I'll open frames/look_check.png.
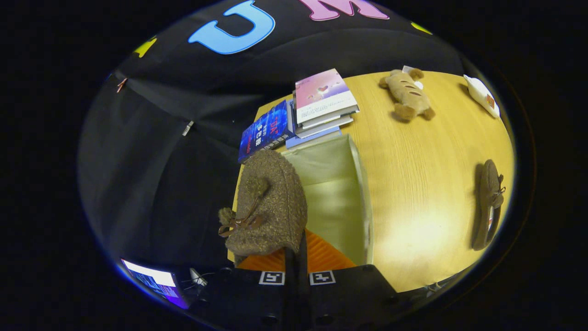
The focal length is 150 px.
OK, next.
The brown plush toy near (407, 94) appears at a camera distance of 261 millimeters.
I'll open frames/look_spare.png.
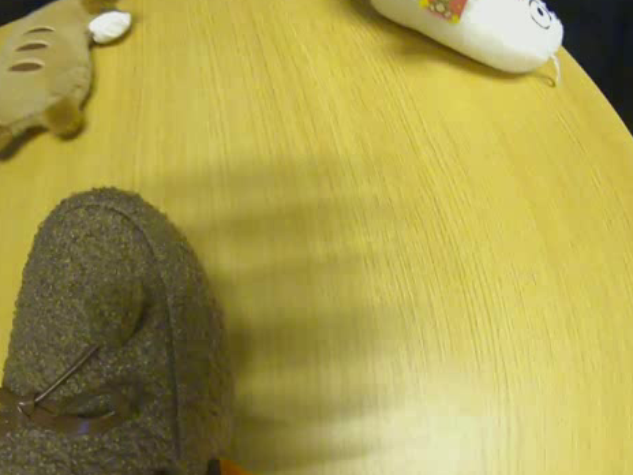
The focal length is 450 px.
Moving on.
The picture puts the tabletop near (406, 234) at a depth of 294 millimeters.
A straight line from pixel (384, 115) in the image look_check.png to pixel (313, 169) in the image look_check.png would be 288 millimeters long.
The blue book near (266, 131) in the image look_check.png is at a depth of 493 millimeters.
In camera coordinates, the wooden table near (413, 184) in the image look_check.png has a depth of 257 millimeters.
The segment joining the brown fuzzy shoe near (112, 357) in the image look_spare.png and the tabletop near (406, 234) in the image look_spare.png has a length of 219 millimeters.
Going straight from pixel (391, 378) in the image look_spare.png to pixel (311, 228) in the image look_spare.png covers 120 millimeters.
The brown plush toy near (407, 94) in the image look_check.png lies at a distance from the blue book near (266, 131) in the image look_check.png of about 462 millimeters.
